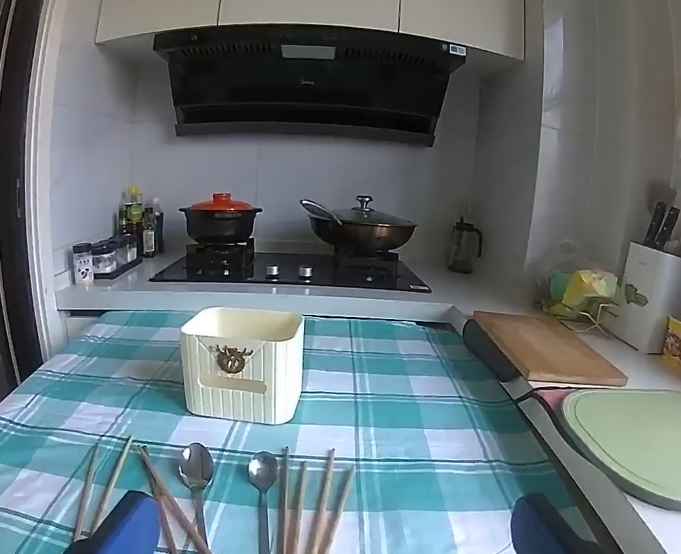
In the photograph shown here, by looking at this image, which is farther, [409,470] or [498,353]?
[498,353]

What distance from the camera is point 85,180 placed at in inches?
43.36

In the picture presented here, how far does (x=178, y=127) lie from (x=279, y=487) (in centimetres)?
129.2

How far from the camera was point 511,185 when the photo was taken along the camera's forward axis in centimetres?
122.2

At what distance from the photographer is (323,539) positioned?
0.360 metres

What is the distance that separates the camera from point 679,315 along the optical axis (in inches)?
31.51

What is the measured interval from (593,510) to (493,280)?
0.977m

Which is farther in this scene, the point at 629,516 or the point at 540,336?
the point at 540,336

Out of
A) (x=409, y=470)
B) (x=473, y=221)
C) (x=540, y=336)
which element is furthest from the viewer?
(x=473, y=221)

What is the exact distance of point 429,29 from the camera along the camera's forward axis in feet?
3.503

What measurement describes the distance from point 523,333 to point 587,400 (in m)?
0.272

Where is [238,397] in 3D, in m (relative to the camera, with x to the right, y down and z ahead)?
(-0.140, 0.162, 0.555)

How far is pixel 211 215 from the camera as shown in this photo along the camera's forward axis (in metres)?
1.189

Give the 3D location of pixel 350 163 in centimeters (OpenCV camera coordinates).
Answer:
(3.8, -41.5, 151.9)

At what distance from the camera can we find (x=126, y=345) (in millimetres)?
791

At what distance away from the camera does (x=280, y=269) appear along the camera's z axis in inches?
49.18

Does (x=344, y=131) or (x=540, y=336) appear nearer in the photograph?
(x=540, y=336)

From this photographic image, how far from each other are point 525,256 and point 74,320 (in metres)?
1.239

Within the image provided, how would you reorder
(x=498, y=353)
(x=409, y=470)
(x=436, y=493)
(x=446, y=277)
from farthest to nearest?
1. (x=446, y=277)
2. (x=498, y=353)
3. (x=409, y=470)
4. (x=436, y=493)

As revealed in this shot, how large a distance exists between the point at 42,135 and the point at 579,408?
123.6 centimetres

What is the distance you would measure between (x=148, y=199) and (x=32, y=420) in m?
1.099

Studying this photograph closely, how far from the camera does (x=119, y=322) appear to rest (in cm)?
91.2

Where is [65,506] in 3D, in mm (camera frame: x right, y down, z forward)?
(-307, 234, 347)
